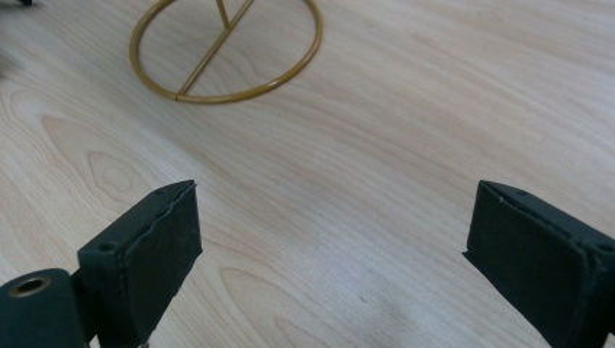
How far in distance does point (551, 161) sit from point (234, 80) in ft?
0.708

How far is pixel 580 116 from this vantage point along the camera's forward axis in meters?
0.203

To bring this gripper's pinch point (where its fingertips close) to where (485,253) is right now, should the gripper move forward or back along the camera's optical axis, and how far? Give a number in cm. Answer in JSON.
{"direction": "back", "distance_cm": 2.6}

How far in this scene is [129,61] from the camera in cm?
25.3

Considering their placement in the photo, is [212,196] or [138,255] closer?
[138,255]

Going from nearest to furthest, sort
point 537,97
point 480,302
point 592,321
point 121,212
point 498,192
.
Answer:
1. point 592,321
2. point 498,192
3. point 480,302
4. point 121,212
5. point 537,97

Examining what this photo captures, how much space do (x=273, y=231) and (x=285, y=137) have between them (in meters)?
0.064

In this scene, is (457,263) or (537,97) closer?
(457,263)

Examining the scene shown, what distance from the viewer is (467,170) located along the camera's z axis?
7.40 inches

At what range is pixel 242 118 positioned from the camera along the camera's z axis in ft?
0.712

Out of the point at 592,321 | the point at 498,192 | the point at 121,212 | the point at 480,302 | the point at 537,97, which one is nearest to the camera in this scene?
the point at 592,321

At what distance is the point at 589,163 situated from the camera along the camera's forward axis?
0.186 m

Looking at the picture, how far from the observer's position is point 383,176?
18.9 cm

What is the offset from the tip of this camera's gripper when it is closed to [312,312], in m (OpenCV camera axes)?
(-0.006, 0.062, 0.042)

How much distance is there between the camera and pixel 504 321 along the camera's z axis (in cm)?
14.8

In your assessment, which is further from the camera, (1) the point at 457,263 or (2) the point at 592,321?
(1) the point at 457,263

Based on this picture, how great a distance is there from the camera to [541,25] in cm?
24.7

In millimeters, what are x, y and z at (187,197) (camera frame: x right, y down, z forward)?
(-32, 7, 85)

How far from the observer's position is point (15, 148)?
215mm

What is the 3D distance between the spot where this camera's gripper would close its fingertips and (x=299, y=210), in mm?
72

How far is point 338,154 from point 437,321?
105 mm

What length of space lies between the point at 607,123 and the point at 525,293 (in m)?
0.197

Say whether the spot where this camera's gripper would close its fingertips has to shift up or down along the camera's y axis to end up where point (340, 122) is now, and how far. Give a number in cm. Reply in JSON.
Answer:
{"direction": "up", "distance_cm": 4.1}

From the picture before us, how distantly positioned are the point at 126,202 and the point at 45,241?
48mm

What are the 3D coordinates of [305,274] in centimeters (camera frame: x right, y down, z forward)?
(-0.1, 5.2, 16.4)

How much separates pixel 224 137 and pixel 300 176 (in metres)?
0.061

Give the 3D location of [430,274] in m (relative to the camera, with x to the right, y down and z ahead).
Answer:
(0.063, 0.051, 0.160)
